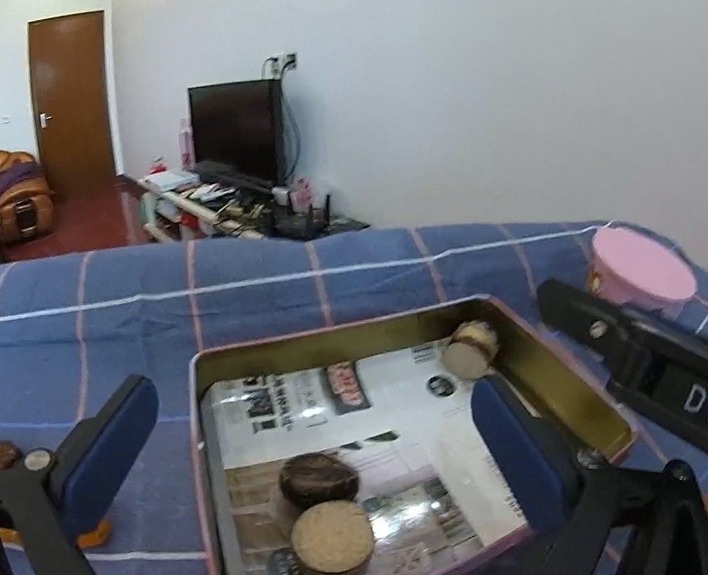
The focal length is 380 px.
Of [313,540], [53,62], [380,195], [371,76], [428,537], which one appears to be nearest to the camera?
[313,540]

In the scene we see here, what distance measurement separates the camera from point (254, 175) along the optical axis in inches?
61.55

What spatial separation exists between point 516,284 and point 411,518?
214mm

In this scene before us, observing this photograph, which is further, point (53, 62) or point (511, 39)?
point (53, 62)

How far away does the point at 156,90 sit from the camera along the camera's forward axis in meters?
2.307

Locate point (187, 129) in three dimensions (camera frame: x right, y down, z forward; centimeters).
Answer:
(-96.0, -92.8, 193.5)

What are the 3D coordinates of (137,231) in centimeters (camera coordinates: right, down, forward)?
(-154.6, -39.3, 239.0)

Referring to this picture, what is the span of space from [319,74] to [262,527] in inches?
58.55

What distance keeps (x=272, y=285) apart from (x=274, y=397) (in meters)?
0.081

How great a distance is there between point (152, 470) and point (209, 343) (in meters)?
0.097

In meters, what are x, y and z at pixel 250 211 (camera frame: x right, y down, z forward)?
(-0.399, -0.293, 1.412)

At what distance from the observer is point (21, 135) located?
246.4cm

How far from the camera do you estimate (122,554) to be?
12.2 cm

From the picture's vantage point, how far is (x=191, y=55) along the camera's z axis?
1.844 meters

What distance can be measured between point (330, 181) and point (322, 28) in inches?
24.65

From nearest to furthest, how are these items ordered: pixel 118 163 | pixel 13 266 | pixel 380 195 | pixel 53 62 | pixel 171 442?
pixel 171 442 → pixel 13 266 → pixel 380 195 → pixel 53 62 → pixel 118 163

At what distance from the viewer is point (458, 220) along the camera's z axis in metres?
1.153

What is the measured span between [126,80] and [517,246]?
3824 mm

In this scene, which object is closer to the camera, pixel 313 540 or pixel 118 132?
pixel 313 540

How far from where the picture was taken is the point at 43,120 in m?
2.593

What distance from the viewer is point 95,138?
10.307 ft

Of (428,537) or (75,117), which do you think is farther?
(75,117)

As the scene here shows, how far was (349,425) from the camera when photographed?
0.213 meters
